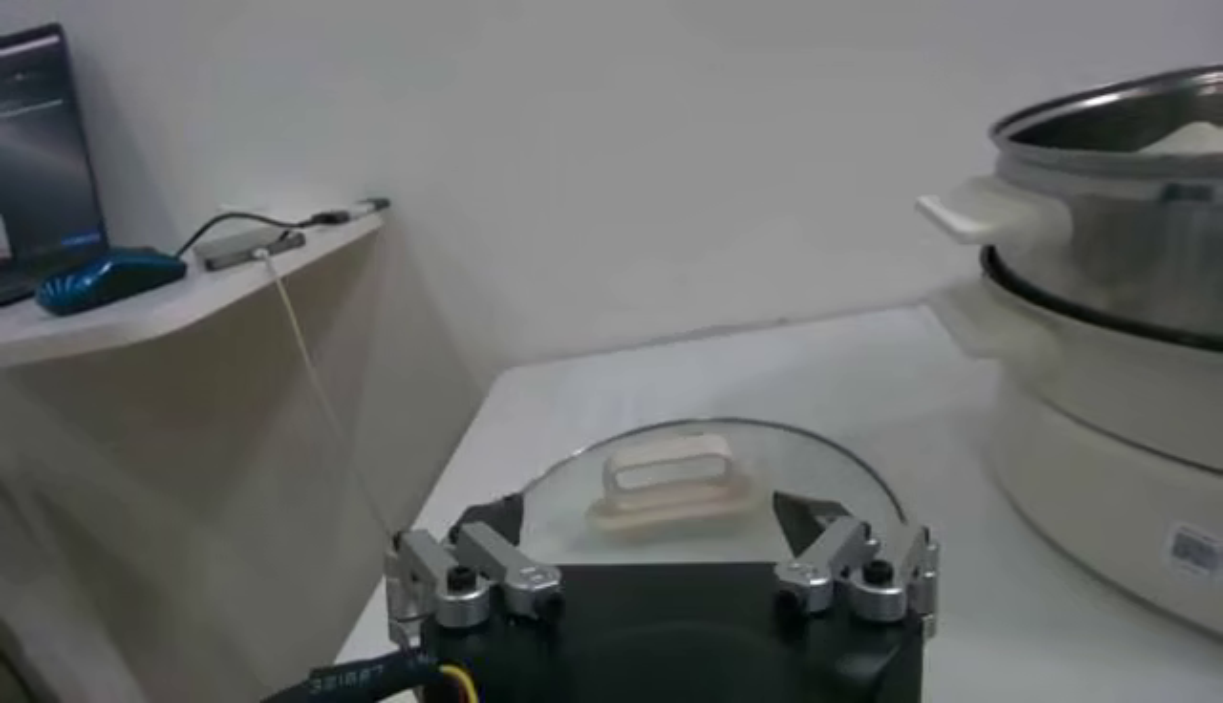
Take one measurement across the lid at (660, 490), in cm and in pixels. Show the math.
Actual size ≈ 26.7 cm
Endpoints: (523, 493), (886, 487)
Size in pixels = √((886 − 523)² + (493 − 487)²) = 363 px
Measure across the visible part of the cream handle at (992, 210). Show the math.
Actual size ≈ 6.9 cm
Endpoints: (920, 210), (1069, 210)
Size in pixels = 1069 − 920 = 149 px
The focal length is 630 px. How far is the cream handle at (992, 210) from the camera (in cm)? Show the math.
Distance = focal length × actual size ÷ size in pixels = 630 × 6.9 ÷ 149 = 29.2 cm
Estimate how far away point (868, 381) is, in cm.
55.6
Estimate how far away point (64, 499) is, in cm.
92.7
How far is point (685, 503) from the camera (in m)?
0.40
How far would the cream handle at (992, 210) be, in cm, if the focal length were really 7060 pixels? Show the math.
Distance = focal length × actual size ÷ size in pixels = 7060 × 6.9 ÷ 149 = 326.9 cm
